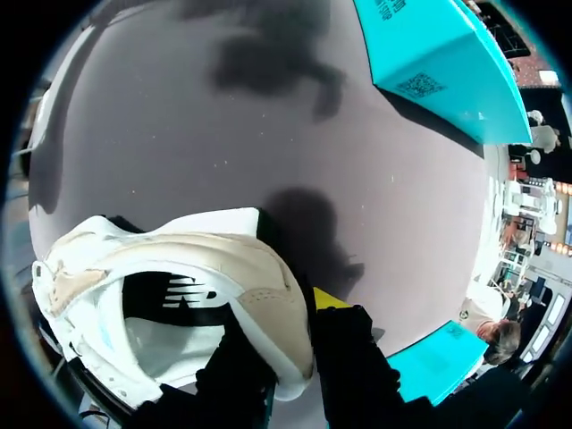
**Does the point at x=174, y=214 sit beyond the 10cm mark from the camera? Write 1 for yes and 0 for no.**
1

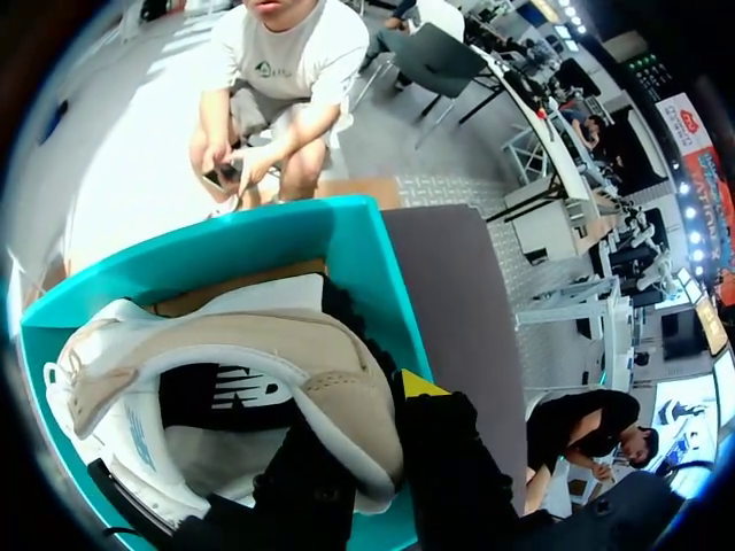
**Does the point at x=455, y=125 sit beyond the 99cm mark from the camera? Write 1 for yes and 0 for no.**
1

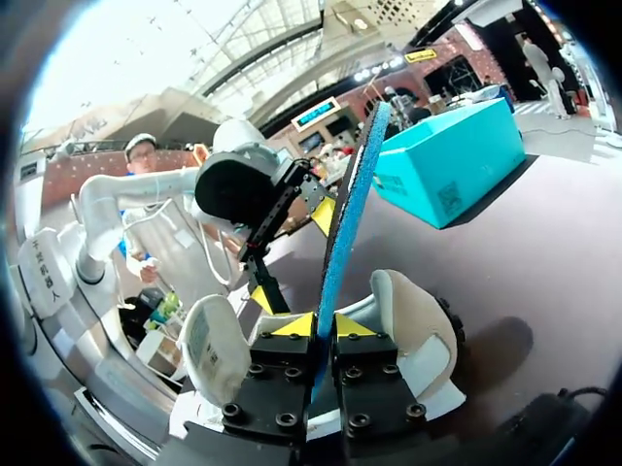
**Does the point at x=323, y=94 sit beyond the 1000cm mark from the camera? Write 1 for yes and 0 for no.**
0

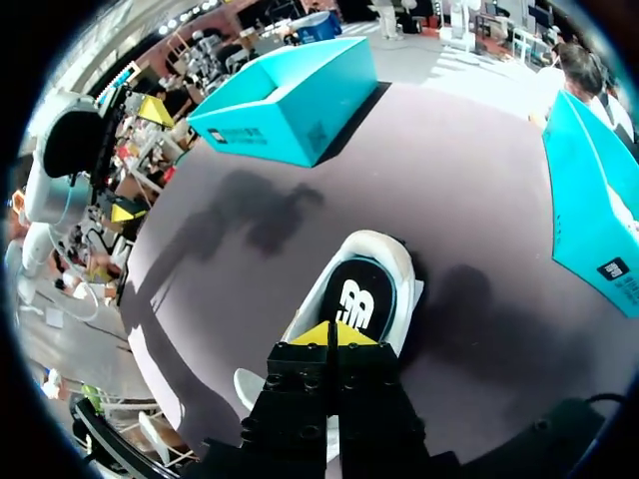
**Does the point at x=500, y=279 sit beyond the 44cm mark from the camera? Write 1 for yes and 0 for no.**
0

